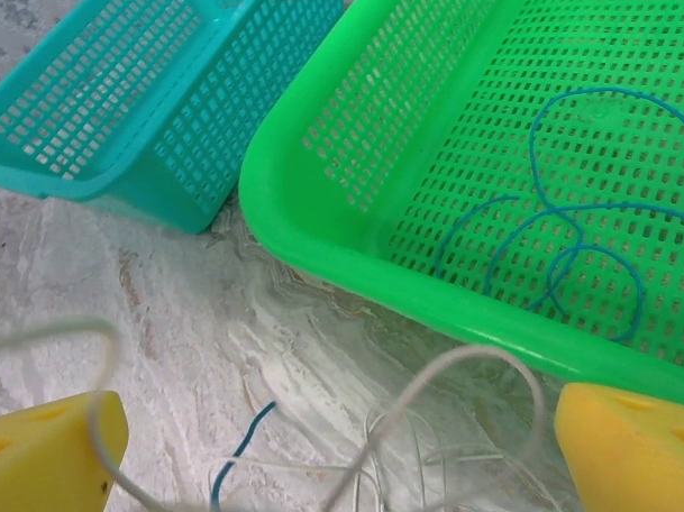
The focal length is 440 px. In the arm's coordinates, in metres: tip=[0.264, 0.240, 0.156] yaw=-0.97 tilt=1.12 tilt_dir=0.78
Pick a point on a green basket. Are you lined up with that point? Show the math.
Green basket: pixel (400, 127)
Where the gripper would land if lowered straight down: (451, 491)
Error right in the image ≈ 0.008 m (measured parallel to the ground, though from here the point appears left of the landing spot)
Error up in the image ≈ 0.205 m
Image right, in the arm's axes = (cos(yaw), sin(yaw)) = (cos(-0.97), sin(-0.97)) = (0.565, -0.825)
Image up, in the arm's axes = (-sin(yaw), cos(yaw)) = (0.825, 0.565)
Move = error right × image right + error up × image up = 0.008 × (0.565, -0.825) + 0.205 × (0.825, 0.565) = (0.174, 0.109) m
Target = tip + move = (0.264, 0.240) + (0.174, 0.109) = (0.438, 0.349) m
Length of the move = √(0.174² + 0.109²) = 0.205 m
Lined up (within 0.02 m)? 0.205 ≥ 0.02, so no
